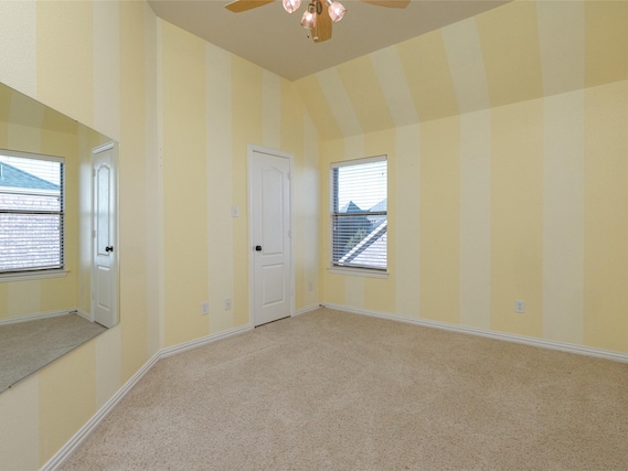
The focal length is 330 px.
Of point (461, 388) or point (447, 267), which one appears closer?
point (461, 388)

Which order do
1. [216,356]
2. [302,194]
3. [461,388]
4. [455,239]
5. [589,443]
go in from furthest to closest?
1. [302,194]
2. [455,239]
3. [216,356]
4. [461,388]
5. [589,443]

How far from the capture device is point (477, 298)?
3496 mm

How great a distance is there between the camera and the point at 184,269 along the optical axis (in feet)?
10.2

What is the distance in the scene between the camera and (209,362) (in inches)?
112

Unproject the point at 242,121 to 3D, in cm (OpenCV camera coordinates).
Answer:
(-80, -127, 363)

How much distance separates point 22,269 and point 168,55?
7.64 ft

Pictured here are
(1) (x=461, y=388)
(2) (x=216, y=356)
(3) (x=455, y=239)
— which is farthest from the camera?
(3) (x=455, y=239)

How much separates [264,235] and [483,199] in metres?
2.48

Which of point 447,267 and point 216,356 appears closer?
point 216,356

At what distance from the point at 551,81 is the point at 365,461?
3.48 m

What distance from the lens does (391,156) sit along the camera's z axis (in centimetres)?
409

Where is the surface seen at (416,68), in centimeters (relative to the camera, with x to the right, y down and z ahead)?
(108, -175, 340)

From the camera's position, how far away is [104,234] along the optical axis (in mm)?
2087

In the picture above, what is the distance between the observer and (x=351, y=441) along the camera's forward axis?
1.81 metres

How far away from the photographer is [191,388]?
2397mm

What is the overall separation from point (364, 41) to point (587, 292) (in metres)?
3.17

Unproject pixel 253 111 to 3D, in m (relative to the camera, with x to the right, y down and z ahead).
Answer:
(-0.69, -1.42, 3.74)

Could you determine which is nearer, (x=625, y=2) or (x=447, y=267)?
(x=625, y=2)

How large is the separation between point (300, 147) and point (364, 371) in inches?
115

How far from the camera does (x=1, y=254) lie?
138 centimetres

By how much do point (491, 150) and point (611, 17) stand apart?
1.29m

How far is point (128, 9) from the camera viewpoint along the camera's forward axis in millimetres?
2397
